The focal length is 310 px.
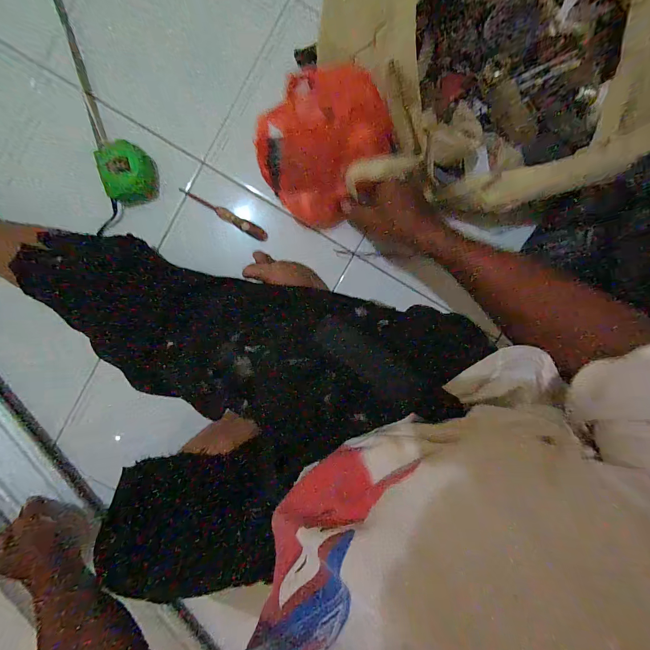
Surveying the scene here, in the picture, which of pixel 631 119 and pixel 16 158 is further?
pixel 16 158

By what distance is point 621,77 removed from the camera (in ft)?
1.473

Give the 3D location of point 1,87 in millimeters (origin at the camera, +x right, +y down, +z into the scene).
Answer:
(-517, -380, 493)

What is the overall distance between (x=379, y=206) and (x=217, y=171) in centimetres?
28.5

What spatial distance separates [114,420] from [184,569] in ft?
1.079

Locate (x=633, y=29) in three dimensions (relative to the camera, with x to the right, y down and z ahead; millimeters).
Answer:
(427, -409, 426)

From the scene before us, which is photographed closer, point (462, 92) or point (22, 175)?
point (462, 92)

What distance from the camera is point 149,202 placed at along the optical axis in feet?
1.719

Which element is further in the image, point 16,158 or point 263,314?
point 16,158

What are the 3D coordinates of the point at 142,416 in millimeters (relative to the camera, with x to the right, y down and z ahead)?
(-398, 198, 671)

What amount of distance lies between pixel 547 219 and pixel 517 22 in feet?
0.931

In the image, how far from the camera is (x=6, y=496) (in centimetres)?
50.4

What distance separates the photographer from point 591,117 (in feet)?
1.557

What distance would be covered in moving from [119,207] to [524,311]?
656mm

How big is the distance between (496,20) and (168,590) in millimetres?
911

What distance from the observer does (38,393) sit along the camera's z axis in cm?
58.6

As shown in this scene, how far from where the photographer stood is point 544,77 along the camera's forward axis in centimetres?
45.4

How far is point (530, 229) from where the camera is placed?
0.432 m

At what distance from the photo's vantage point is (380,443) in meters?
0.258

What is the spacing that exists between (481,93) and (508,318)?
0.336 m

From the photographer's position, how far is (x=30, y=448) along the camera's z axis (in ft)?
1.761
